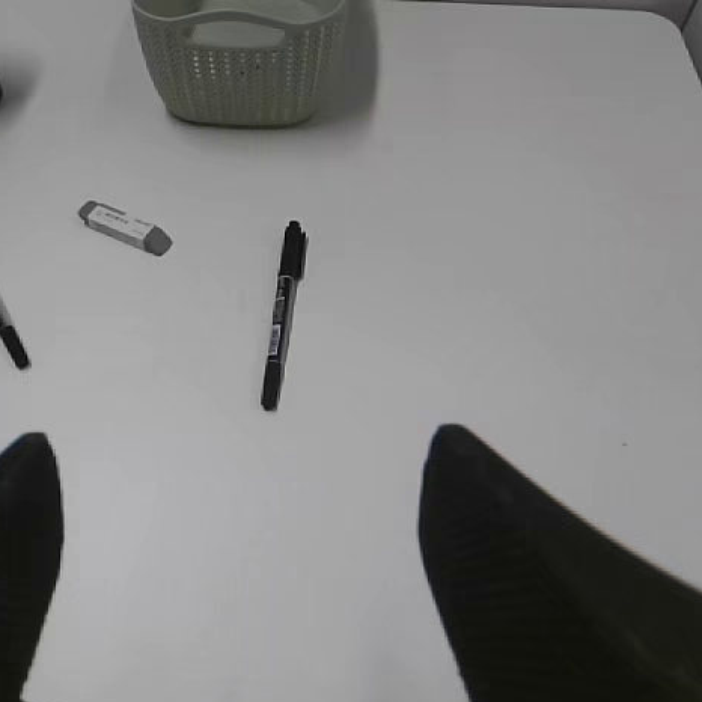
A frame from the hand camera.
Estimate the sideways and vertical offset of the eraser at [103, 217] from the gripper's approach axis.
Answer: 8.4cm left and 5.6cm down
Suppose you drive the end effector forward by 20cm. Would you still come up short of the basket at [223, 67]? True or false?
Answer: true
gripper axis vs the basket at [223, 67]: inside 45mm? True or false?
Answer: true
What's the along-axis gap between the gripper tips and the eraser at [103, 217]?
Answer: 36.9cm
